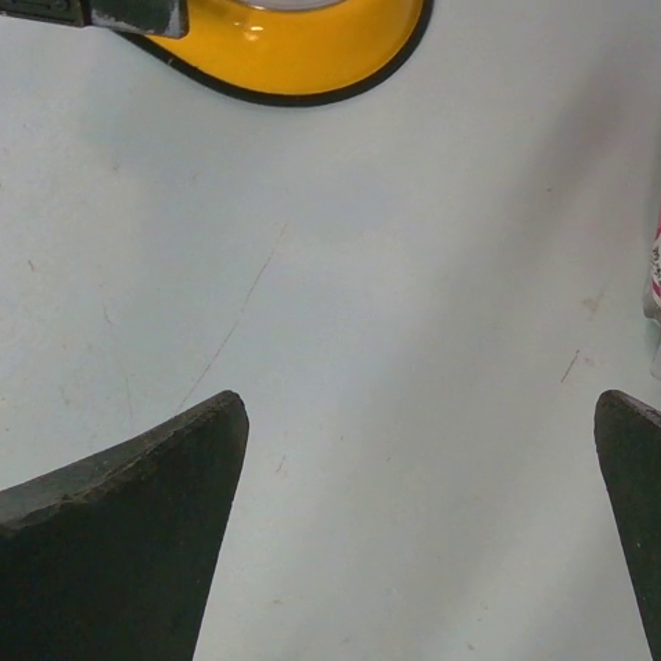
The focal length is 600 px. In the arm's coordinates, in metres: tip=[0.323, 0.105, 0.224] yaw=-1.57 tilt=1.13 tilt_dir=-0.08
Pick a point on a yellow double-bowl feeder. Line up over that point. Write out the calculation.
Yellow double-bowl feeder: pixel (278, 51)
Where the gripper would land: (361, 447)
Gap right in the image ≈ -0.058 m
Gap up in the image ≈ 0.243 m
Image right, in the arm's axes = (cos(yaw), sin(yaw)) = (cos(-1.57), sin(-1.57)) = (0.001, -1.000)
Image up, in the arm's axes = (-sin(yaw), cos(yaw)) = (1.000, 0.001)
Move = gap right * image right + gap up * image up = -0.058 * (0.001, -1.000) + 0.243 * (1.000, 0.001) = (0.243, 0.058) m
Target = tip + move = (0.323, 0.105) + (0.243, 0.058) = (0.566, 0.163) m
Distance to move = sqrt(0.243^2 + 0.058^2) = 0.250 m
Lined up to begin with (within 0.02 m)? 0.250 >= 0.02, so no
